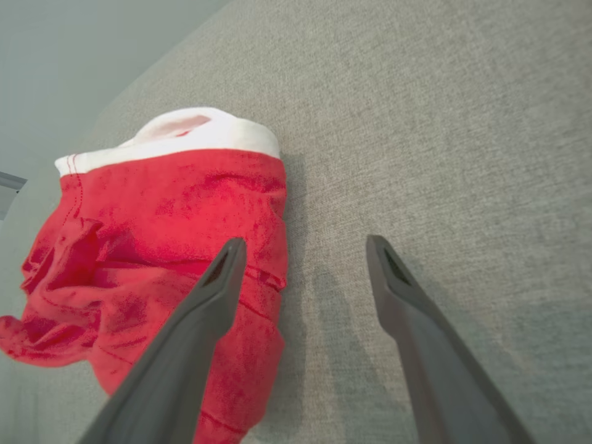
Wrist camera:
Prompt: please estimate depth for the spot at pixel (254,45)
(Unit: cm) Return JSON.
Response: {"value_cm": 21.0}

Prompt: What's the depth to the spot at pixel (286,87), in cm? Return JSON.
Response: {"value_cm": 17.9}

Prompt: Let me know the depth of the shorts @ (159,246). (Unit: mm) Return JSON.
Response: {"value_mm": 154}

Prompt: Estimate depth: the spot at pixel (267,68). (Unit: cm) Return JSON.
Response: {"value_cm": 19.3}

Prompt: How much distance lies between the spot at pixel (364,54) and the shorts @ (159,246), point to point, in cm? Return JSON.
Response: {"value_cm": 14.4}

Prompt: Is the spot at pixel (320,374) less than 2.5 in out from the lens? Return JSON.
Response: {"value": false}

